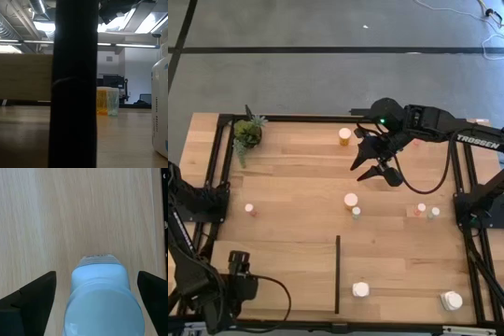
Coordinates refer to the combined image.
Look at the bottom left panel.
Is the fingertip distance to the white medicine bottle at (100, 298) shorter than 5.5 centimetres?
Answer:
yes
